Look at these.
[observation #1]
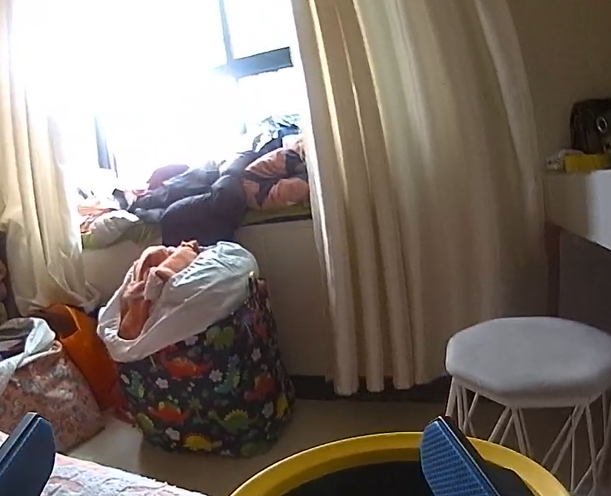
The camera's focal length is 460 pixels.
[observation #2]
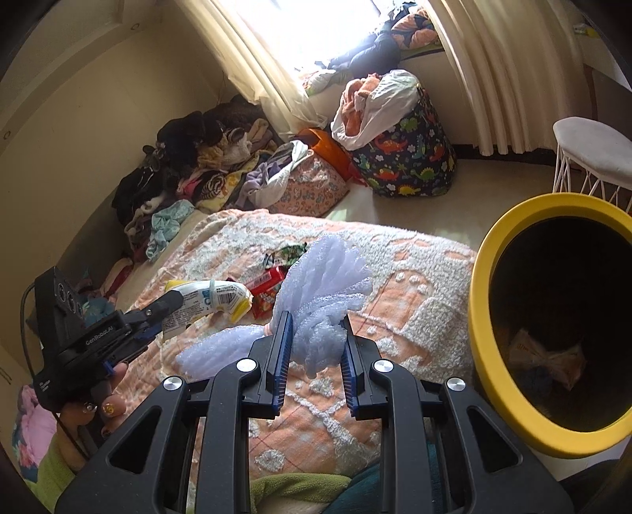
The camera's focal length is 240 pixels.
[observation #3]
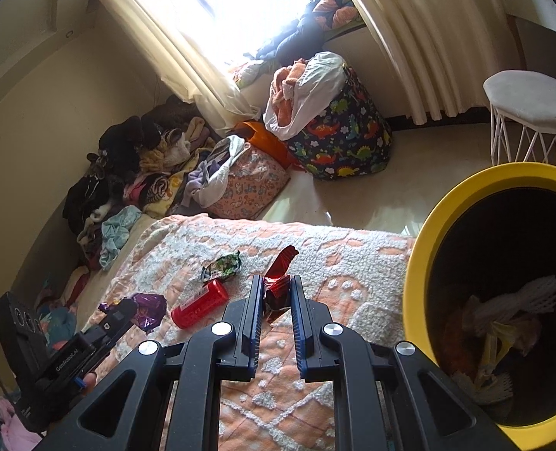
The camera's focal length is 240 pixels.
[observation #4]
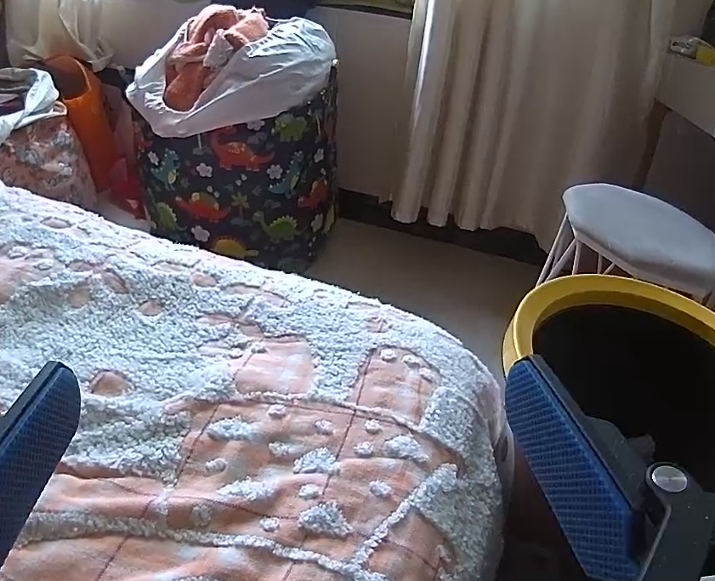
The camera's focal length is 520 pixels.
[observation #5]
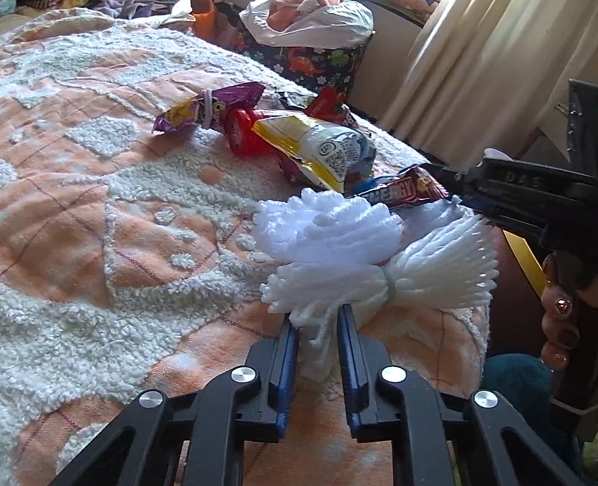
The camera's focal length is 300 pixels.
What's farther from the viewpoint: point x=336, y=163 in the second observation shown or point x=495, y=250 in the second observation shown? Point x=336, y=163 in the second observation shown.
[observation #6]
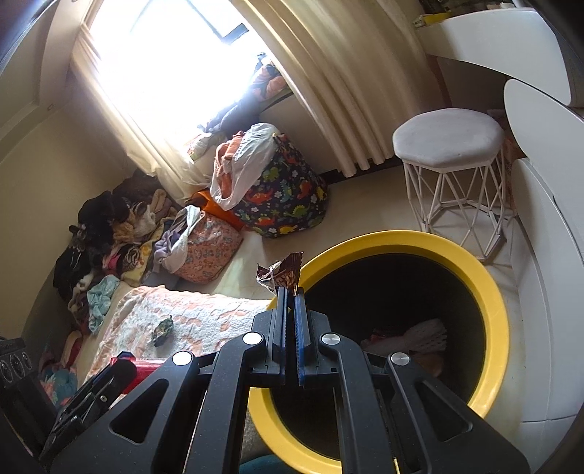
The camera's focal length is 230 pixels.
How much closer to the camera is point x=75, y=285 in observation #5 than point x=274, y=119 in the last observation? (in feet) 3.5 feet.
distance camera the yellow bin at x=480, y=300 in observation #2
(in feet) 0.5 feet.
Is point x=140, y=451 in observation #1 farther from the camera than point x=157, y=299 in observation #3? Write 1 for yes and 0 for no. 1
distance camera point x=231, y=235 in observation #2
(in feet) 1.9 feet.
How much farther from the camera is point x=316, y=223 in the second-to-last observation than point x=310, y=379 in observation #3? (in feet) 0.2 feet.
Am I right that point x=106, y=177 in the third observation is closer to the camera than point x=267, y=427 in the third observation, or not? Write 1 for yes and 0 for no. 0
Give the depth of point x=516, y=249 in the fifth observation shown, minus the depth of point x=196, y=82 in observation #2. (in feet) -5.2 feet.
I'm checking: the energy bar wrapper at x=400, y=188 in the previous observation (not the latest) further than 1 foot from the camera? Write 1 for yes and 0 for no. 0
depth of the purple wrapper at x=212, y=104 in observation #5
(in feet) 0.6 feet.
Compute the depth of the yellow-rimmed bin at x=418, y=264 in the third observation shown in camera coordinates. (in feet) 0.6 feet.
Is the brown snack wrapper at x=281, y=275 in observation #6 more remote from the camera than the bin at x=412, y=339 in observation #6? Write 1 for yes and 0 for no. 0
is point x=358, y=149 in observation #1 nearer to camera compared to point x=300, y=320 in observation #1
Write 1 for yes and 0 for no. 1
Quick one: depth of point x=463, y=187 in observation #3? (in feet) 0.6 feet.
